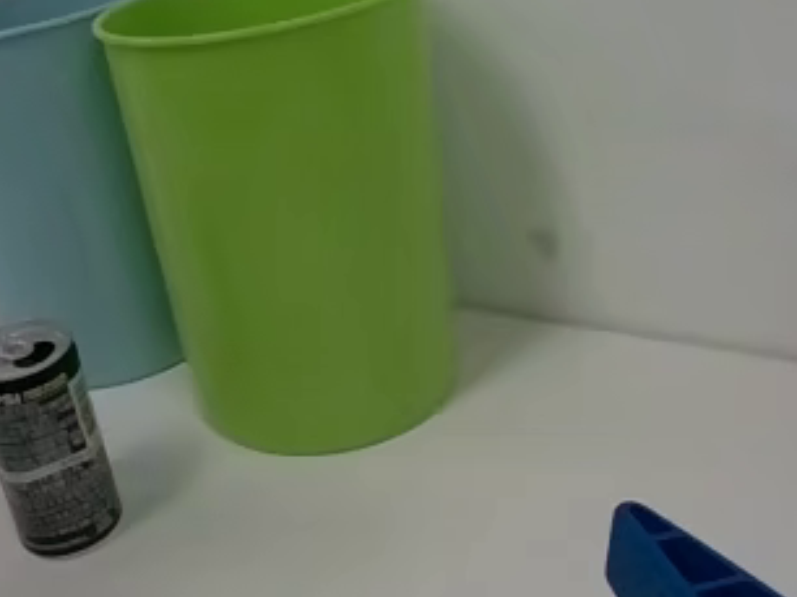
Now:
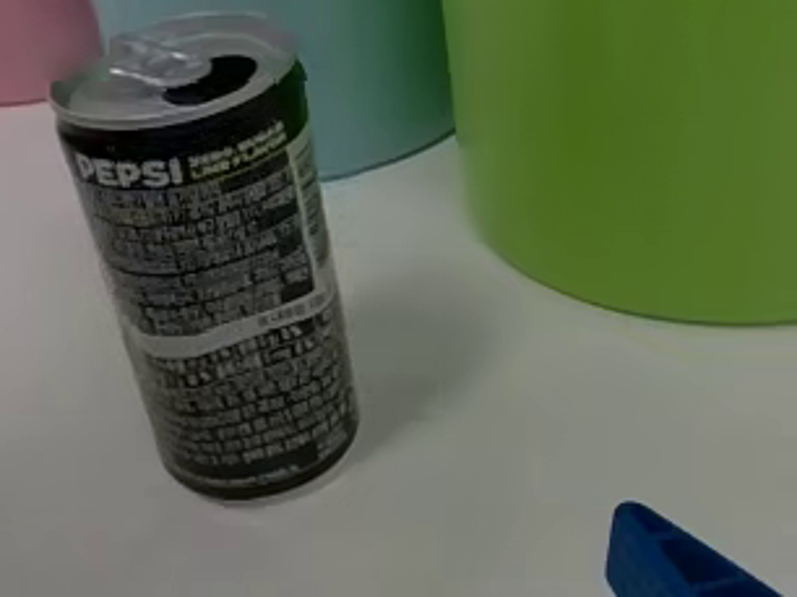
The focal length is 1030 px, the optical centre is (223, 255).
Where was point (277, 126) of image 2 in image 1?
[62, 375]
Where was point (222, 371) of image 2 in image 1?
[45, 488]
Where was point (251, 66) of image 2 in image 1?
[52, 346]
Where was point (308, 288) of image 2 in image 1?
[83, 446]
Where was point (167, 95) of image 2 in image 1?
[14, 363]
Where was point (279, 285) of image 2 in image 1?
[69, 446]
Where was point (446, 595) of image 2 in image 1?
[153, 588]
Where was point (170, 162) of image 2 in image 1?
[15, 394]
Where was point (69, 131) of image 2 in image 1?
out of view
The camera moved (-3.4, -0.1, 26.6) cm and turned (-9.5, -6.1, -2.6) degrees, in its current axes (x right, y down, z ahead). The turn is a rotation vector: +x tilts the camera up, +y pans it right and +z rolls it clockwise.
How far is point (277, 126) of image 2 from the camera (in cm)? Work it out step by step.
In image 1: (62, 375)
Lens distortion: small
Without the rotation = (62, 375) rotated by (9.5, 6.1, 2.6) degrees = (172, 198)
Parallax in x = 172 - 277 = -105 px
Pixels from centre = 172 - 223 = -51 px
Depth = (focal length * move right - pixels from centre * move ahead) / parallax = (1030 * (-3.4) - (-51) * 26.6) / (-105) = (-3502 - (-1356.6)) / (-105) = -2145.4 / (-105) = 20.4 cm
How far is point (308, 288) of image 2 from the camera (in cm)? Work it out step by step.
In image 1: (83, 446)
Lens distortion: small
Without the rotation = (83, 446) rotated by (9.5, 6.1, 2.6) degrees = (191, 268)
Parallax in x = 191 - 308 = -117 px
Pixels from centre = 191 - 223 = -32 px
Depth = (focal length * move right - pixels from centre * move ahead) / parallax = (1030 * (-3.4) - (-32) * 26.6) / (-117) = (-3502 - (-851.2)) / (-117) = -2650.8 / (-117) = 22.7 cm
